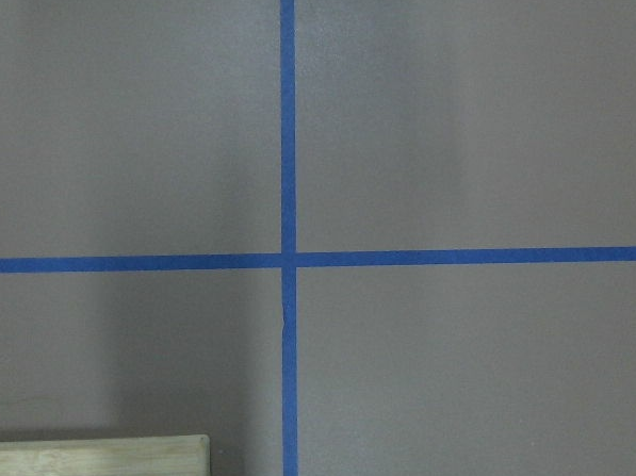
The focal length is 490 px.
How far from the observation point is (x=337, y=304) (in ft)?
1.10

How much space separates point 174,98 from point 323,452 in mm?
260

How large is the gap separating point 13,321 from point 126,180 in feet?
0.40

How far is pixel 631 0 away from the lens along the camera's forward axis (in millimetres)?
343

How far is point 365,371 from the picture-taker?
332 mm

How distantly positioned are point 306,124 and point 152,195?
11.6 centimetres

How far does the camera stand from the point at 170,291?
335 mm

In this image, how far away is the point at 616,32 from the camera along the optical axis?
0.34 m

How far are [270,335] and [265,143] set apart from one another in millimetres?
132

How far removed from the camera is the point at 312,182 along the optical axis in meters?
0.34

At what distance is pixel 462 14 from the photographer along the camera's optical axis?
343 millimetres

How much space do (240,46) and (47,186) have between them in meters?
0.16

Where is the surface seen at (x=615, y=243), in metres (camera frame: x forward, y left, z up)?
(0.335, -0.204, -0.004)

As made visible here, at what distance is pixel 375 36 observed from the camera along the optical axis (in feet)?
1.12

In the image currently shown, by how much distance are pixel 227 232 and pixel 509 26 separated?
0.803 ft

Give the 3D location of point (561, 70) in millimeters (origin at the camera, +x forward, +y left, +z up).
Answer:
(341, -171, 117)

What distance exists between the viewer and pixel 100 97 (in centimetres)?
34.2

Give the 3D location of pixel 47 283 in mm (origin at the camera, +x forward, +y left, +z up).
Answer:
(336, 183, -31)
